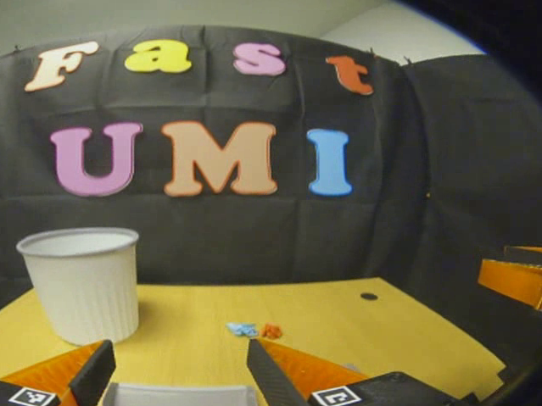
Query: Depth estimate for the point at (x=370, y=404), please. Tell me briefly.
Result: I'd estimate 0.062 m.
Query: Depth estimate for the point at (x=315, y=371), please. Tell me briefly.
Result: I'd estimate 0.098 m.
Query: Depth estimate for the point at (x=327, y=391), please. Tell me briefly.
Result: I'd estimate 0.074 m.
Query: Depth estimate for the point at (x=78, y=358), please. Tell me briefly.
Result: I'd estimate 0.082 m.
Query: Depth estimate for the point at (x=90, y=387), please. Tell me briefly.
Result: I'd estimate 0.072 m.
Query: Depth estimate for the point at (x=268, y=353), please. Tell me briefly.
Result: I'd estimate 0.117 m.
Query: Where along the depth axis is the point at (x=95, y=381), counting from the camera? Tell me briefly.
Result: About 0.079 m from the camera.
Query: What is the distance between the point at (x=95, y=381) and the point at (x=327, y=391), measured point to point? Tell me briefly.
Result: ~0.104 m
